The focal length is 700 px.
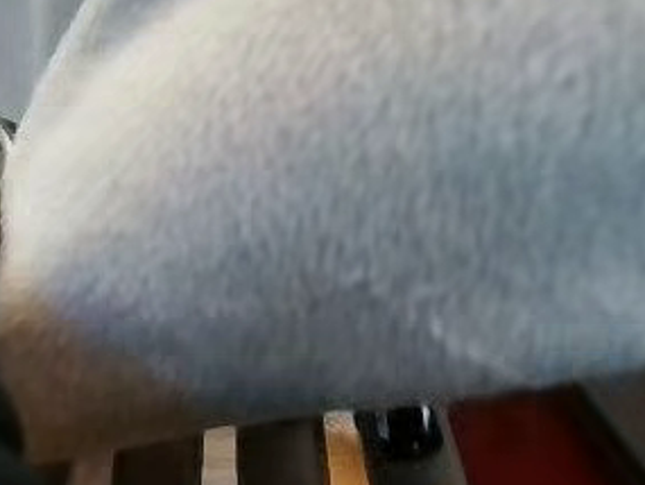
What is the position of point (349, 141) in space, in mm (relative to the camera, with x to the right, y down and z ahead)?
(2, -10, 67)

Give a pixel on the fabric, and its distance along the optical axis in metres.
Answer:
(496,87), 0.066 metres

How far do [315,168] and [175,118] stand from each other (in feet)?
0.051

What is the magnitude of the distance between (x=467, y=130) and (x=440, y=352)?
2.1 cm

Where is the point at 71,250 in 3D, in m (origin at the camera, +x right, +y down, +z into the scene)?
(-0.027, 0.001, 0.071)

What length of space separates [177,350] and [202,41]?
0.105ft

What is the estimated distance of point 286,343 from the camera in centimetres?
7.1

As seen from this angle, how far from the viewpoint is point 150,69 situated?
0.073m

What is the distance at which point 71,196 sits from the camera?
2.88 inches

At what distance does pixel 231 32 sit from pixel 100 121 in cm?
1.8

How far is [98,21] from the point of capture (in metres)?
0.078

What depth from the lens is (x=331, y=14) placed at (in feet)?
0.221

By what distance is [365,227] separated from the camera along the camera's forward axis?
6.8 cm

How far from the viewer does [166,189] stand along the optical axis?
0.069 meters

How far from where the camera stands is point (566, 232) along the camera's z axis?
0.068m
